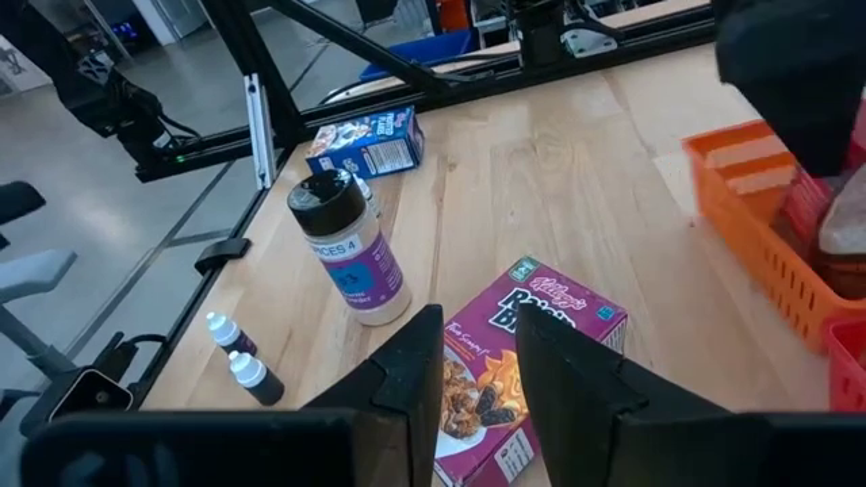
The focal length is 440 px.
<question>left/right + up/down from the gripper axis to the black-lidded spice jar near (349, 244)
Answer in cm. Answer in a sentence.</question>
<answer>The alignment correction needed for the black-lidded spice jar near (349, 244) in the tool frame is 6 centimetres left and 4 centimetres down.</answer>
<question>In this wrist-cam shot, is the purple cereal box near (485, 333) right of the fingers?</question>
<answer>yes</answer>
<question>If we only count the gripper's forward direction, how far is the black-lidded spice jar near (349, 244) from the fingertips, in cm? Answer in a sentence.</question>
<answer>Along where the gripper points, the separation between its tips and the black-lidded spice jar near (349, 244) is 16 centimetres.</answer>
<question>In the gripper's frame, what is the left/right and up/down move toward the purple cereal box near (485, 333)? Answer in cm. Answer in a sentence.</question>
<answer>The sideways and vertical offset from the gripper's axis to the purple cereal box near (485, 333) is 2 centimetres right and 7 centimetres down.</answer>
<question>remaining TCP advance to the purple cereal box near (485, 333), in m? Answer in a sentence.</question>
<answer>Measured along the approach axis, the fingertips are short of the purple cereal box near (485, 333) by 0.11 metres.</answer>
